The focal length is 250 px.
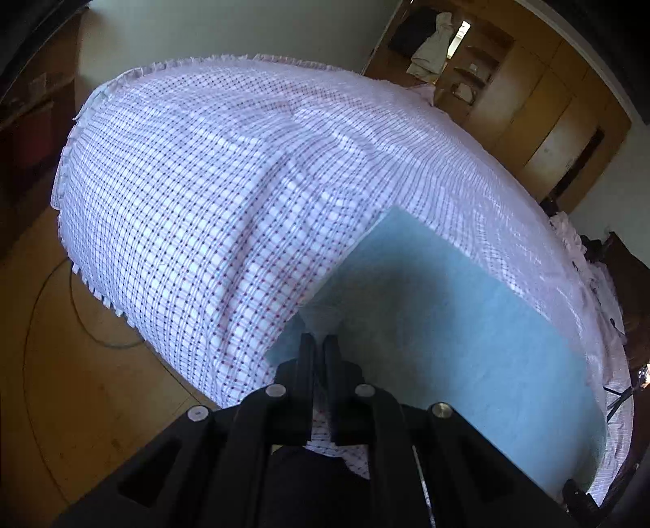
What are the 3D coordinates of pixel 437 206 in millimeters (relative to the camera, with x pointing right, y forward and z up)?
(113, 202, 64)

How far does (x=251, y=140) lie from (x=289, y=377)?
166 millimetres

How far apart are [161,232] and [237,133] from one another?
97 millimetres

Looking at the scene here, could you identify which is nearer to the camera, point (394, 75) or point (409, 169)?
point (409, 169)

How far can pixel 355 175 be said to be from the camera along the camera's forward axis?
18.2cm

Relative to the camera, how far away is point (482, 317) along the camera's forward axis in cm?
13.0

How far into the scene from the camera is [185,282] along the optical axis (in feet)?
0.449

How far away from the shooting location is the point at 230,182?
0.491 ft

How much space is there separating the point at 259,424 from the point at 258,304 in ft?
0.282

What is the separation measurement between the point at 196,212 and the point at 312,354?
11.3cm

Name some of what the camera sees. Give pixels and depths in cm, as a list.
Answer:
- bed [195,182]: 14.7 cm

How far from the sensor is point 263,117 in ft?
0.620

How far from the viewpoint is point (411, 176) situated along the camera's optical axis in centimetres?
21.9

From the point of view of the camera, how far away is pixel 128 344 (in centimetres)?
44.6

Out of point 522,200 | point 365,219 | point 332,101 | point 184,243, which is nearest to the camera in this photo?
point 184,243

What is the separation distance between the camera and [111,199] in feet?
0.467

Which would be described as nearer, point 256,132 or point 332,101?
point 256,132

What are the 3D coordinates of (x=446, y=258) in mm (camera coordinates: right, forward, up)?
(90, 152, 13)
